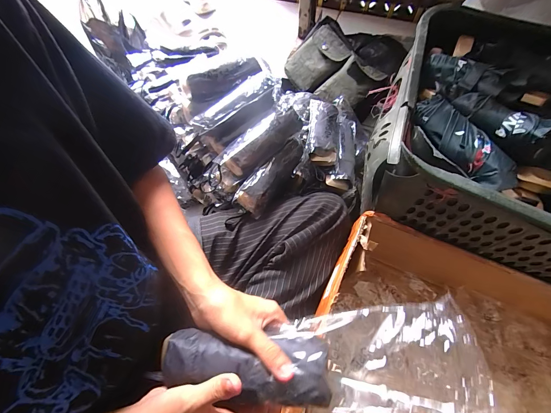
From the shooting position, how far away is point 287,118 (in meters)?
0.53

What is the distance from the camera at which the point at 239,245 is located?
0.51 metres

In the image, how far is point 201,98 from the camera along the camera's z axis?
0.54 metres

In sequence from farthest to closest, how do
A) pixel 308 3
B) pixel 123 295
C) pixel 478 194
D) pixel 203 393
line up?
1. pixel 308 3
2. pixel 478 194
3. pixel 123 295
4. pixel 203 393

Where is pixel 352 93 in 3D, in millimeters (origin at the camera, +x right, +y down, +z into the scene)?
(199, -294, 727)

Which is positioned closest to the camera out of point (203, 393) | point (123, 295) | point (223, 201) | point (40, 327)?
point (40, 327)

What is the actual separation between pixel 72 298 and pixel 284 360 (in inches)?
7.93

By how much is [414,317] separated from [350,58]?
651mm

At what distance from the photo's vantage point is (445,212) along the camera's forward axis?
417 mm

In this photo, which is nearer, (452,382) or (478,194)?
(452,382)

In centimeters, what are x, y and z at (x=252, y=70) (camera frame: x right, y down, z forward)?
(-4.7, -27.3, 54.7)

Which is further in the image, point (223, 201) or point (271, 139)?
point (223, 201)

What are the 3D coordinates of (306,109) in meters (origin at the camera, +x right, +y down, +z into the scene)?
(0.072, -0.233, 0.662)

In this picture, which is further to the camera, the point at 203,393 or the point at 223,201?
the point at 223,201

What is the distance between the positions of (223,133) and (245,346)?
0.41m

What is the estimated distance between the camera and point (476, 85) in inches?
16.03

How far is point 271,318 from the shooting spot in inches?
12.06

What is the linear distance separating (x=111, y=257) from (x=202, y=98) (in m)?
0.38

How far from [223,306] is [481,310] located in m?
0.53

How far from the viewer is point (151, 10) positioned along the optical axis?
121.0 centimetres

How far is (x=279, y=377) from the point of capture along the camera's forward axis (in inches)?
10.10

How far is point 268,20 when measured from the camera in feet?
3.97

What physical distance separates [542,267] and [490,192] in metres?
0.18
